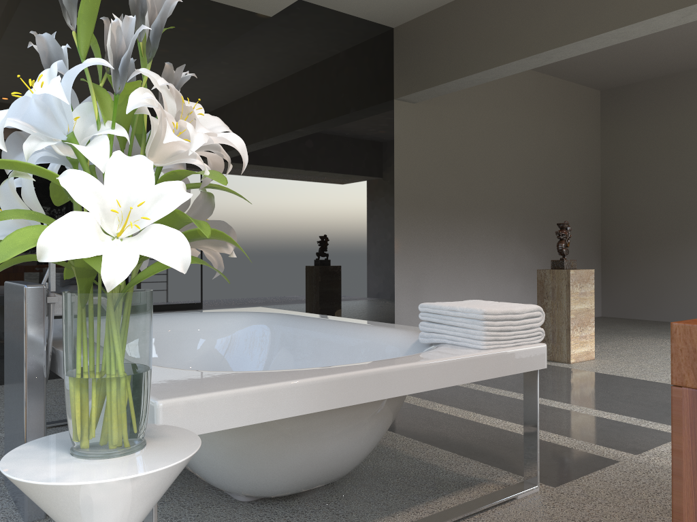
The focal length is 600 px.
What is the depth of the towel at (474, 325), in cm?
209.1
